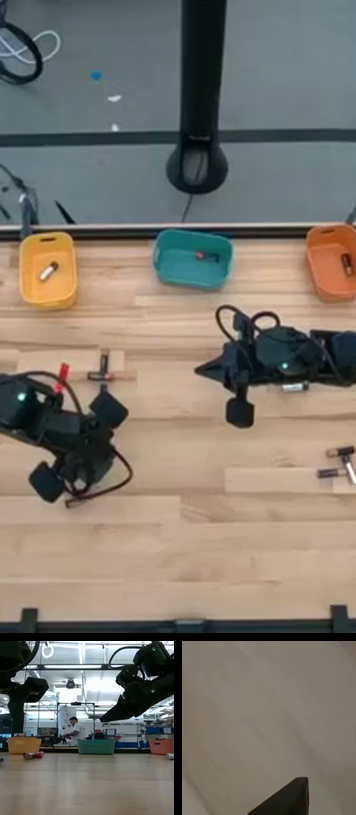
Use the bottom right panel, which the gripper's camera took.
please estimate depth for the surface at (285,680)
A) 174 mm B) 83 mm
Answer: A) 174 mm
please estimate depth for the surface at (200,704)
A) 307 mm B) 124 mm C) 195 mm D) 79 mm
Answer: C) 195 mm
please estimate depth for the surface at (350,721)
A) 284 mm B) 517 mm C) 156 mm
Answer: C) 156 mm
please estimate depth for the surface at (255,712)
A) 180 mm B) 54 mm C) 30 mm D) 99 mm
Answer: A) 180 mm
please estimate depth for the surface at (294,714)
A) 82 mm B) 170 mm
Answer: B) 170 mm
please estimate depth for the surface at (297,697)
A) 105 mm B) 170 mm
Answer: B) 170 mm
